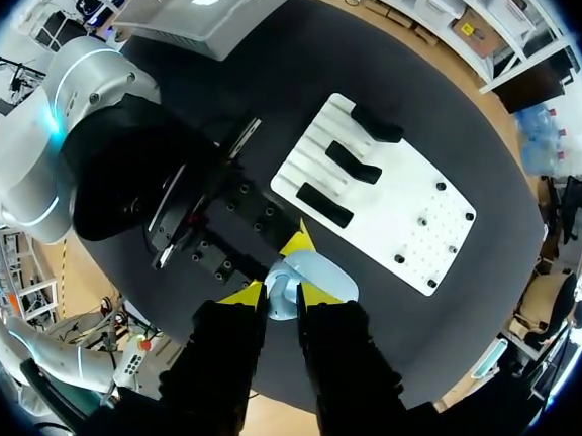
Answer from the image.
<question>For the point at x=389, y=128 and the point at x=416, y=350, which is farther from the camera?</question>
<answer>The point at x=416, y=350</answer>
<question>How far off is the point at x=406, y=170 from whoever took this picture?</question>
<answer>25 cm</answer>
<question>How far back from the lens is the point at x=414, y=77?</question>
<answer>24 cm</answer>
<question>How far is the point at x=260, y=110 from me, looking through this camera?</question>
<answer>26 cm</answer>
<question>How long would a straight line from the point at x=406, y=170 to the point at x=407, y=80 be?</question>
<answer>15 cm</answer>
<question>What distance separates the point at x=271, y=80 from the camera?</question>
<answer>25 cm</answer>
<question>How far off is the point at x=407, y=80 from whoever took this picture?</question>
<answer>24 cm</answer>
